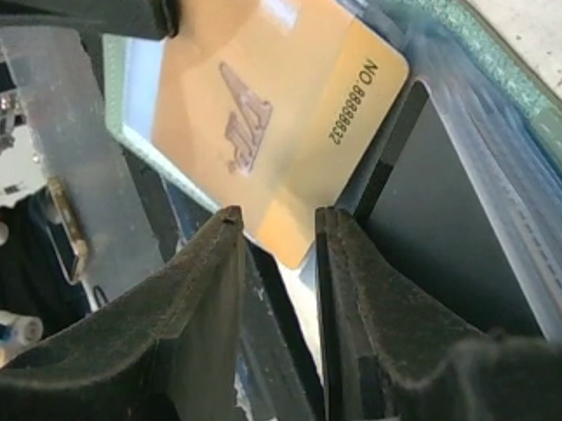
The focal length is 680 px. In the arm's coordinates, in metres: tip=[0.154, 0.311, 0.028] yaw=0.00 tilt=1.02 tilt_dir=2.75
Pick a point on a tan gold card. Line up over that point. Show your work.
Tan gold card: pixel (281, 86)
Going straight down, the gripper lands at: (311, 212)
Offset right in the image ≈ -0.004 m
Offset up in the image ≈ 0.031 m
Image right, in the arm's axes = (cos(yaw), sin(yaw)) = (cos(0.00), sin(0.00)) = (1.000, 0.000)
Image up, in the arm's axes = (-sin(yaw), cos(yaw)) = (0.000, 1.000)
Move = offset right × image right + offset up × image up = -0.004 × (1.000, 0.000) + 0.031 × (0.000, 1.000) = (-0.004, 0.031) m
New position = tip + move = (0.154, 0.311) + (-0.004, 0.031) = (0.150, 0.342) m
Distance to move = √((-0.004)² + 0.031²) = 0.031 m
Lined up before the move (within 0.02 m)? 0.031 ≥ 0.02, so no
